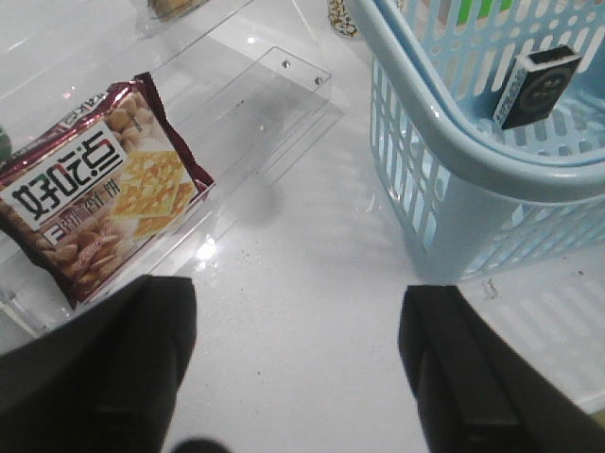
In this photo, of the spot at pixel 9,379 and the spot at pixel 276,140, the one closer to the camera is the spot at pixel 9,379.
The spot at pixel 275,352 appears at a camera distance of 354 mm.
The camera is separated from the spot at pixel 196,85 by 522 mm.
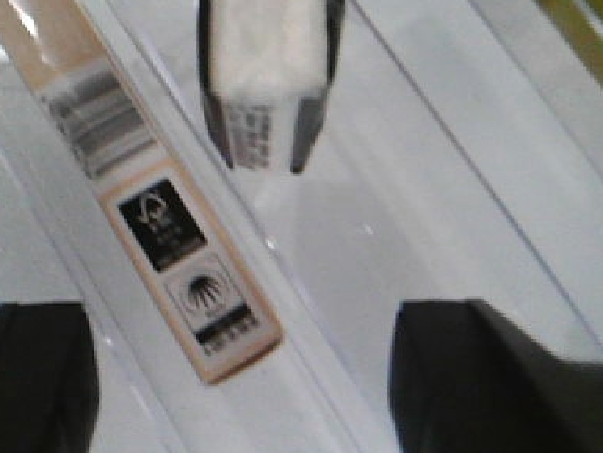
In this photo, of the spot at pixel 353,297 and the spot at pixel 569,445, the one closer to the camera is the spot at pixel 569,445.
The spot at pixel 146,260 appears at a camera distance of 195 mm.
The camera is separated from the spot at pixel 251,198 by 289 mm.
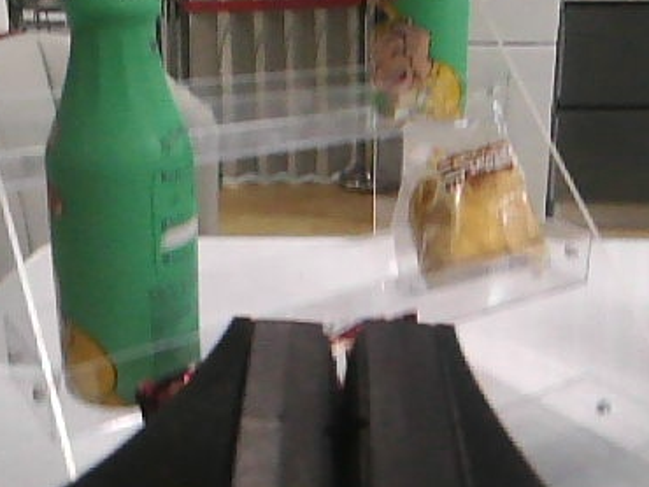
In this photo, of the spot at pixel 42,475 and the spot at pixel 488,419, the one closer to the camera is the spot at pixel 488,419.
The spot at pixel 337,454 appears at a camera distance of 89 mm.
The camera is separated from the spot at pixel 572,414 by 593 mm.
